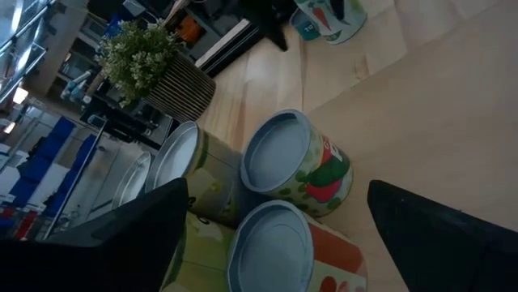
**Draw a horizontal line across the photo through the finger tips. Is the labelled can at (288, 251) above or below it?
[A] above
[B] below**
B

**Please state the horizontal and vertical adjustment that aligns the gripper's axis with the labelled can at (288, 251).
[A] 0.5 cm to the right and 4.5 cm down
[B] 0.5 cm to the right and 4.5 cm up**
A

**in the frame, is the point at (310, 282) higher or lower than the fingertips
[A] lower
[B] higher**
A

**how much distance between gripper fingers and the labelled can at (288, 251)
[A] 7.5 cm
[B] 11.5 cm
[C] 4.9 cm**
C

